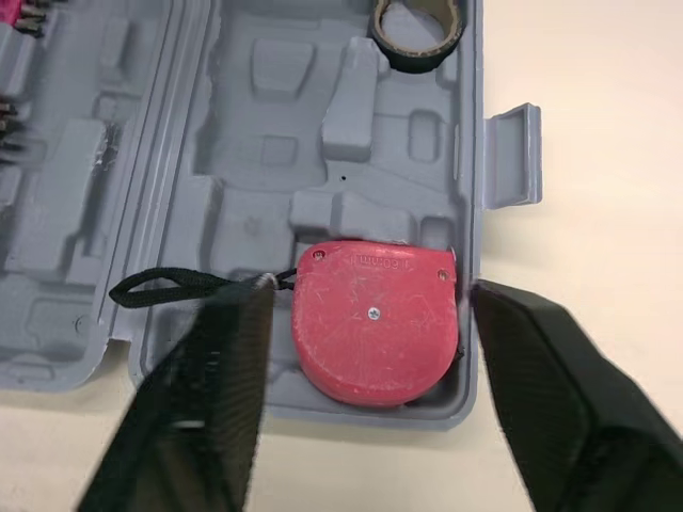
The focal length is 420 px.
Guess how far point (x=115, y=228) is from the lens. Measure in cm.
Point (x=115, y=228) sits about 15.2 cm away.
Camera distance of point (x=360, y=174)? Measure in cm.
The depth is 16.8 cm.
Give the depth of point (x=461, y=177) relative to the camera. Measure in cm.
Maybe 16.3 cm.
